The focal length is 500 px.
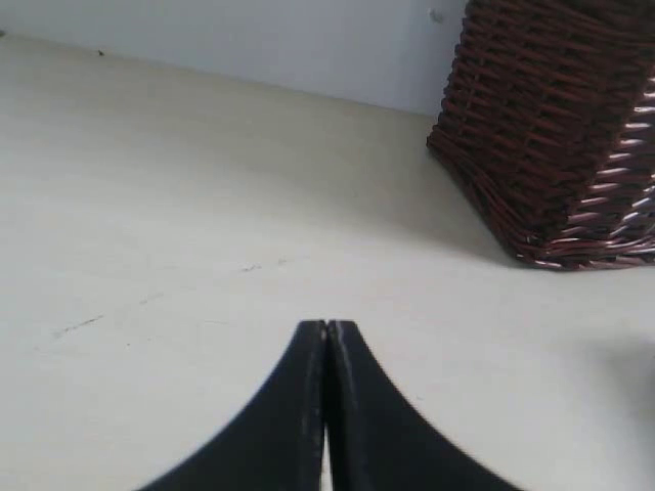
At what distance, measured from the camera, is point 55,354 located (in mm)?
292

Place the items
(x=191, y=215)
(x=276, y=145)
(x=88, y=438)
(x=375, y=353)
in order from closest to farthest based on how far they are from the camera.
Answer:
(x=88, y=438)
(x=375, y=353)
(x=191, y=215)
(x=276, y=145)

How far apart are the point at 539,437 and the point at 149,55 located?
0.592 metres

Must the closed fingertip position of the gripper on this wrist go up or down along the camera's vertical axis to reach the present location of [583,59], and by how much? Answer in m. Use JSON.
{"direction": "up", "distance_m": 0.148}

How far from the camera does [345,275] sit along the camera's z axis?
391mm

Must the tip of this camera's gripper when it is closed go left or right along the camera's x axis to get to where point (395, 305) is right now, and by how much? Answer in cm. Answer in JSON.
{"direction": "right", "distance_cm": 5.1}

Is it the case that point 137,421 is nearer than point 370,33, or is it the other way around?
point 137,421

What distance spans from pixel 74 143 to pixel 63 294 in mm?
191

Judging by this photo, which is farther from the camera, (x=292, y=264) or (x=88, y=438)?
(x=292, y=264)

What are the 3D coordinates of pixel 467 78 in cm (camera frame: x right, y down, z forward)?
(14.0, -14.3, 50.1)

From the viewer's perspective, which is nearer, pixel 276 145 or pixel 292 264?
pixel 292 264

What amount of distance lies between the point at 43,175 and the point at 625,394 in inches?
18.54

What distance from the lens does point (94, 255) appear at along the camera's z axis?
35.9 centimetres

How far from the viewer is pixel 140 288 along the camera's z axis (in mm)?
342

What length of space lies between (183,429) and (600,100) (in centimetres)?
34.4

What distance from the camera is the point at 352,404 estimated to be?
0.264 feet

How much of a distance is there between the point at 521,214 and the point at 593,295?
8.9 cm

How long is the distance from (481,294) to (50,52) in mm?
562

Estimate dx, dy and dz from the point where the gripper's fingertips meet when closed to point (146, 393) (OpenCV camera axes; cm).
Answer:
(-10.1, 6.3, 16.4)

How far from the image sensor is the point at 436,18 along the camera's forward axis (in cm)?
60.5

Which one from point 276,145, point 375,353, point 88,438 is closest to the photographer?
point 88,438

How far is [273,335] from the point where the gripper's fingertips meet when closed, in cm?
21.9

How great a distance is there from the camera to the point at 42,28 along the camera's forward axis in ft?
2.050

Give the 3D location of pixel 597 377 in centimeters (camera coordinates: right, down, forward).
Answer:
(19.0, 10.8, 35.6)

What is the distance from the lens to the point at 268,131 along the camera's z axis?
55.5 cm

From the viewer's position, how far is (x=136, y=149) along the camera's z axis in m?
0.476

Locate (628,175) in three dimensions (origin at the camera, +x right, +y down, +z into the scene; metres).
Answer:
(0.231, -0.036, 0.387)
